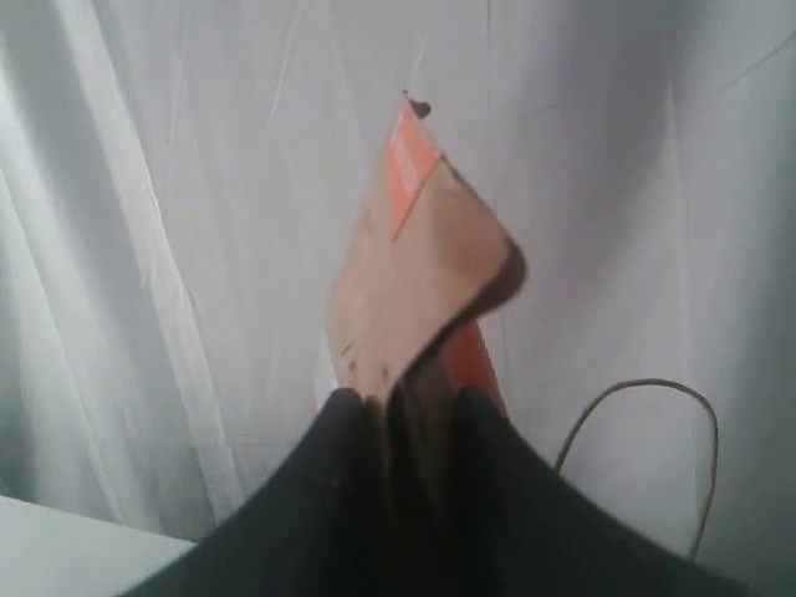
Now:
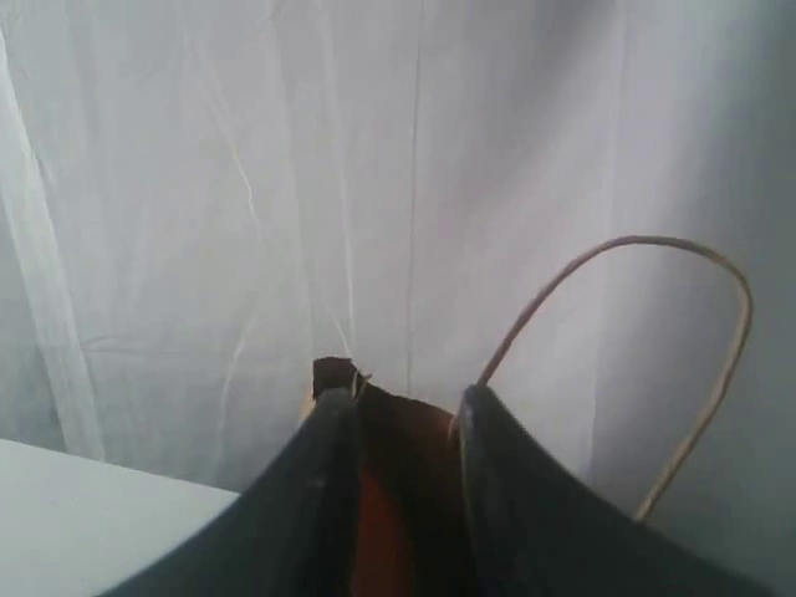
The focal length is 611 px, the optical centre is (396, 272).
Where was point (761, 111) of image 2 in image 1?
out of view
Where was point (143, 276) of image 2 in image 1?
[276, 384]
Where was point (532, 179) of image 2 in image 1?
[605, 289]
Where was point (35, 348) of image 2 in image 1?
[191, 447]
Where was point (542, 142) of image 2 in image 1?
[610, 257]
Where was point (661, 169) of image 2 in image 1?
[724, 275]
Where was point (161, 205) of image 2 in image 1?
[286, 325]
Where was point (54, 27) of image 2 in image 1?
[196, 193]
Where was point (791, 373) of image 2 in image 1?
out of view
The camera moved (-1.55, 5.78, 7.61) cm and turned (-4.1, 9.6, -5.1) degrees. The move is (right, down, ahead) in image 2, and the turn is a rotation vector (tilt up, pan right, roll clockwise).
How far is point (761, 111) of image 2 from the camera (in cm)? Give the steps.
Same point in image 1: out of view, so can't triangulate
Estimated depth ~ 40.0 cm
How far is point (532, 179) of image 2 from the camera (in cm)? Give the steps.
Same point in image 1: (605, 289)
Lens distortion: small
With the camera's turn undone = (605, 289) rotated by (4.1, -9.6, 5.1) degrees = (496, 259)
Disparity in y = 259 - 179 = 80 px
Pixels from centre = 259 - 272 = -13 px
Depth = (focal length * move down - pixels from centre * move ahead) / disparity = (611 * 5.78 - (-13) * 7.61) / 80 = (3531.58 - (-98.93)) / 80 = 3630.51 / 80 = 45.4 cm
